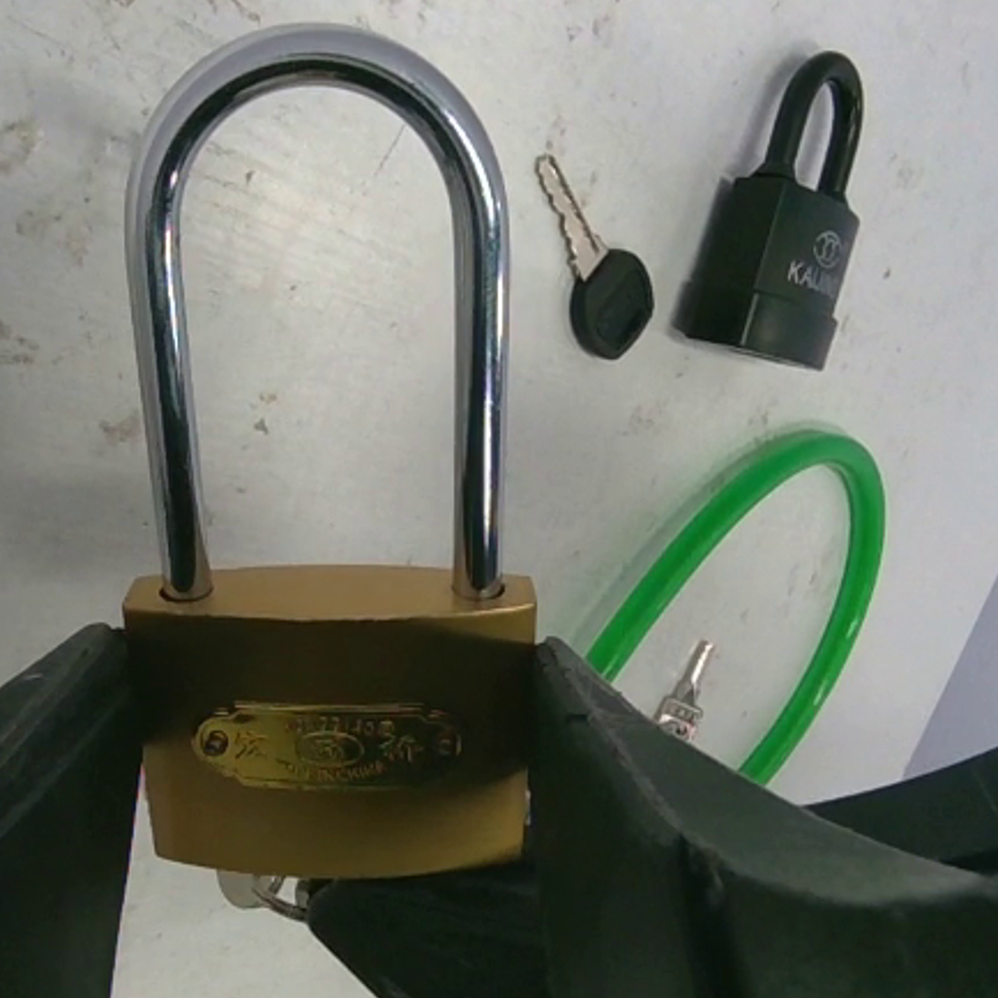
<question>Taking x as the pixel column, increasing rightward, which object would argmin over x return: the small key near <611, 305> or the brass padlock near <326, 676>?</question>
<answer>The brass padlock.</answer>
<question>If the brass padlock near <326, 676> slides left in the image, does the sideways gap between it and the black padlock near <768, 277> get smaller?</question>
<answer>No.</answer>
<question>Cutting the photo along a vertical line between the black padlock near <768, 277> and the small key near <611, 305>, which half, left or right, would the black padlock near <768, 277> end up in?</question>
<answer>Right.</answer>
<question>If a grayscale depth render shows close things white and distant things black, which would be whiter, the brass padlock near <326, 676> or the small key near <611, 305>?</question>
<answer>The brass padlock.</answer>
